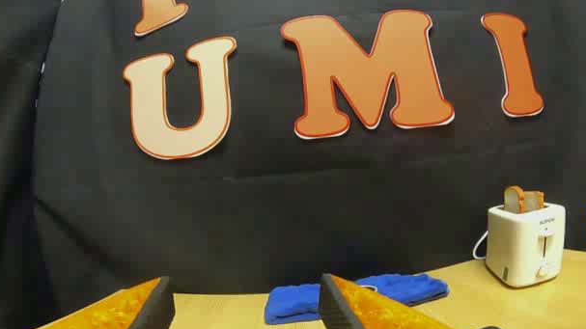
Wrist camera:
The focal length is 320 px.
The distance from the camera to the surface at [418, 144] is 66 cm.
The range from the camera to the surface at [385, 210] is 66 cm.
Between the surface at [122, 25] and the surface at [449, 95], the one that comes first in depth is the surface at [449, 95].
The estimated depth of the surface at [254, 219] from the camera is 65 cm.
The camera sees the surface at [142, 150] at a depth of 67 cm.
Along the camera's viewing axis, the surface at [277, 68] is 68 cm out.
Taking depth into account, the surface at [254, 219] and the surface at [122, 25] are 79 cm apart.
